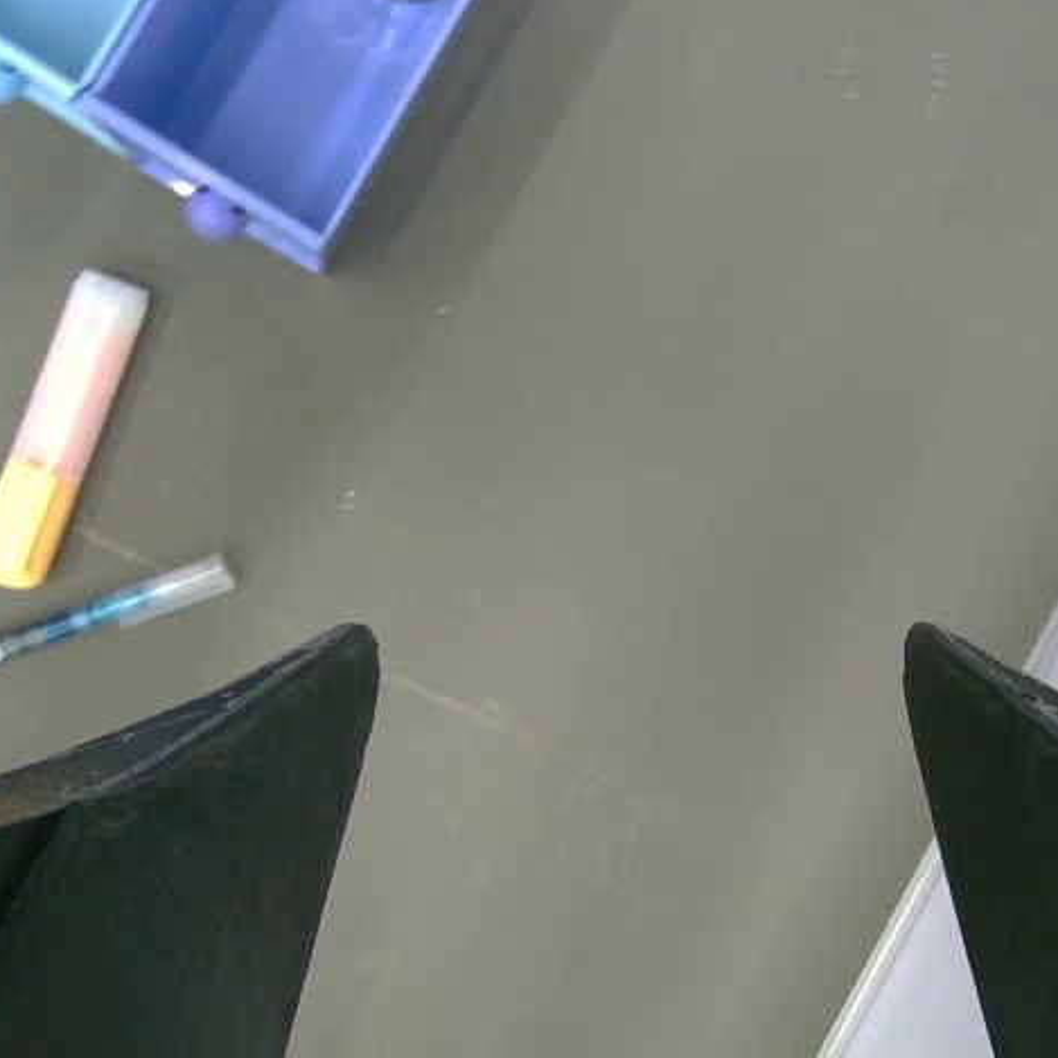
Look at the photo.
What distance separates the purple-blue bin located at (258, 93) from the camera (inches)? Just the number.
13.0
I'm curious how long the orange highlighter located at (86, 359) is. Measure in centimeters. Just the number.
11.8
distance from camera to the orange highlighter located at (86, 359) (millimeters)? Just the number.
315
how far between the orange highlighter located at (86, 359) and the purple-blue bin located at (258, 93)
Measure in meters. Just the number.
0.118
